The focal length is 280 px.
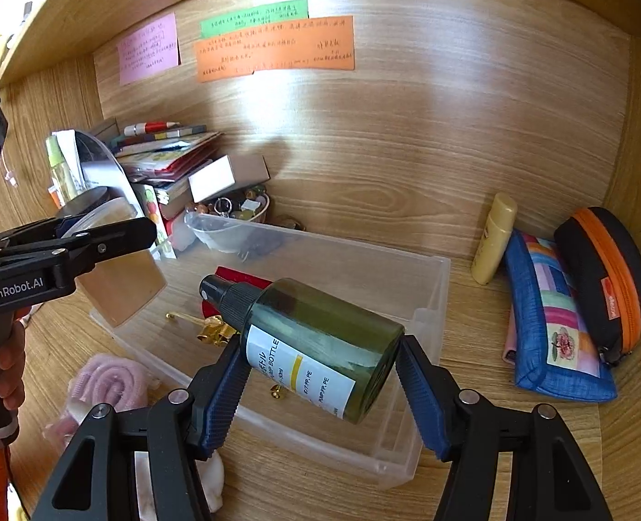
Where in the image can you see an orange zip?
(606, 278)

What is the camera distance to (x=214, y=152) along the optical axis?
0.356m

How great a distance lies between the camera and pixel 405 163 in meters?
0.293

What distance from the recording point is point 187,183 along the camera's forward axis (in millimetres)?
317

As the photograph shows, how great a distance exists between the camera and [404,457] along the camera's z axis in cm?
10.3

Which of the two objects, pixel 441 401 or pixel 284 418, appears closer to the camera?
pixel 441 401

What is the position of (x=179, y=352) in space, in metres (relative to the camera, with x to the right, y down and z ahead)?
(-0.135, 0.087, 0.236)

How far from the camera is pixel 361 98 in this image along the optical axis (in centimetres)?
26.4

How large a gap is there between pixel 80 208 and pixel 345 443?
37.7 cm

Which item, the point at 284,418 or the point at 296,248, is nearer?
the point at 284,418

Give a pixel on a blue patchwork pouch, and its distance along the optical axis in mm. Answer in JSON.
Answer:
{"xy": [550, 328], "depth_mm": 162}

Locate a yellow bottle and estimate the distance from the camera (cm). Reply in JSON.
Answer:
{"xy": [493, 237], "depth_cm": 25.3}

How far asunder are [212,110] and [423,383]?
386 millimetres

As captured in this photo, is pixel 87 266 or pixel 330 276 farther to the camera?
pixel 330 276

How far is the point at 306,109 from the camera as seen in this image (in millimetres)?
290

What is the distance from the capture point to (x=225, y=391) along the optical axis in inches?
3.09

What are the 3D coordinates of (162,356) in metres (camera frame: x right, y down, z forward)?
(-0.153, 0.091, 0.232)

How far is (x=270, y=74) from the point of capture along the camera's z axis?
274 mm

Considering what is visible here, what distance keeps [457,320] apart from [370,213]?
0.164m

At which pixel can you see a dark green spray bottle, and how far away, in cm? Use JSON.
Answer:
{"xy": [321, 333], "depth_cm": 9.0}

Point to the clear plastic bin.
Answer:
[422, 287]

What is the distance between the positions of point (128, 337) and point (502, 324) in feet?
1.304
